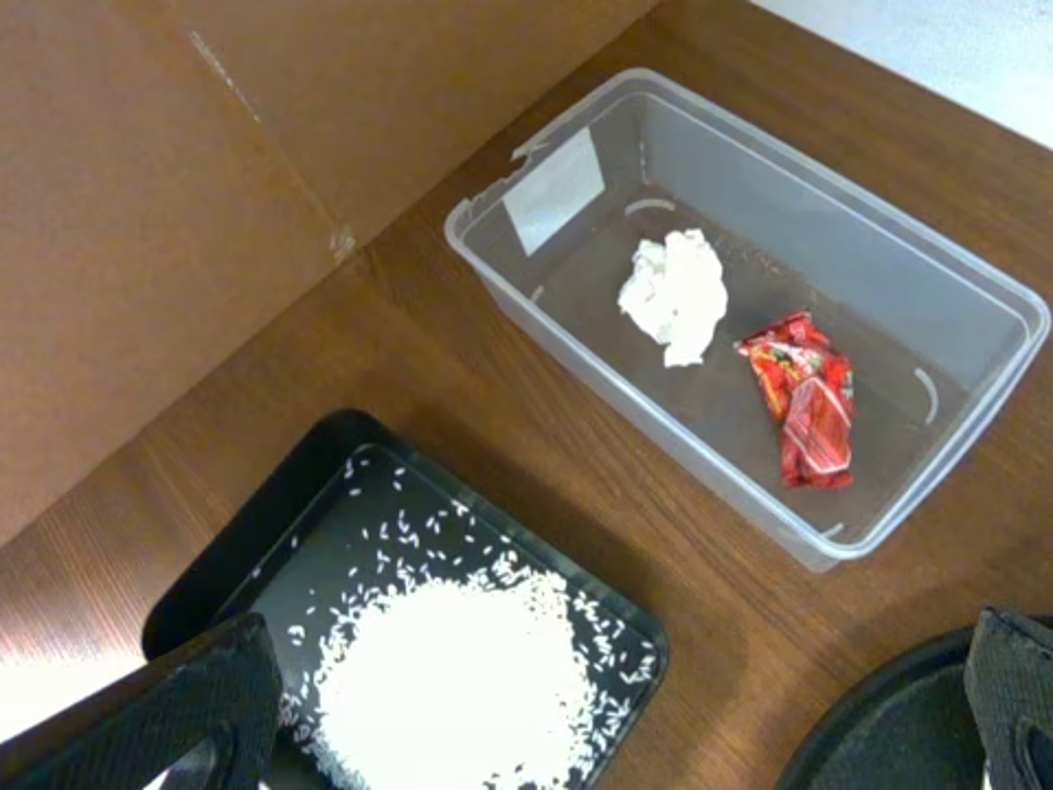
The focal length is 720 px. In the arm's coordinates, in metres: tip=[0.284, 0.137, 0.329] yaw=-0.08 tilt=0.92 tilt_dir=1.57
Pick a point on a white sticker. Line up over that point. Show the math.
White sticker: pixel (562, 185)
Going straight down, the gripper lands at: (692, 727)
Offset right in the picture ~ -0.079 m
Offset up in the picture ~ 0.344 m
Picture right, in the arm's axes = (cos(yaw), sin(yaw)) = (cos(-0.08), sin(-0.08)) = (0.997, -0.080)
Picture up, in the arm's axes = (-sin(yaw), cos(yaw)) = (0.080, 0.997)
Move = offset right * picture right + offset up * picture up = -0.079 * (0.997, -0.080) + 0.344 * (0.080, 0.997) = (-0.051, 0.349) m
New position = tip + move = (0.284, 0.137) + (-0.051, 0.349) = (0.233, 0.486) m
Distance to move = sqrt((-0.051)**2 + 0.349**2) = 0.353 m
Already lined up (within 0.02 m)? 0.353 >= 0.02, so no
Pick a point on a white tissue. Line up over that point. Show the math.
White tissue: pixel (674, 297)
Going straight down, the gripper lands at: (692, 727)
Offset right in the picture ~ -0.004 m
Offset up in the picture ~ 0.259 m
Picture right, in the arm's axes = (cos(yaw), sin(yaw)) = (cos(-0.08), sin(-0.08)) = (0.997, -0.080)
Picture up, in the arm's axes = (-sin(yaw), cos(yaw)) = (0.080, 0.997)
Move = offset right * picture right + offset up * picture up = -0.004 * (0.997, -0.080) + 0.259 * (0.080, 0.997) = (0.017, 0.259) m
New position = tip + move = (0.284, 0.137) + (0.017, 0.259) = (0.301, 0.396) m
Distance to move = sqrt(0.017**2 + 0.259**2) = 0.260 m
Already lined up (within 0.02 m)? 0.260 >= 0.02, so no
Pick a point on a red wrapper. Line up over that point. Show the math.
Red wrapper: pixel (799, 369)
Going straight down, the gripper lands at: (692, 727)
Offset right in the picture ~ 0.074 m
Offset up in the picture ~ 0.205 m
Picture right, in the arm's axes = (cos(yaw), sin(yaw)) = (cos(-0.08), sin(-0.08)) = (0.997, -0.080)
Picture up, in the arm's axes = (-sin(yaw), cos(yaw)) = (0.080, 0.997)
Move = offset right * picture right + offset up * picture up = 0.074 * (0.997, -0.080) + 0.205 * (0.080, 0.997) = (0.090, 0.198) m
New position = tip + move = (0.284, 0.137) + (0.090, 0.198) = (0.374, 0.335) m
Distance to move = sqrt(0.090**2 + 0.198**2) = 0.217 m
Already lined up (within 0.02 m)? 0.217 >= 0.02, so no
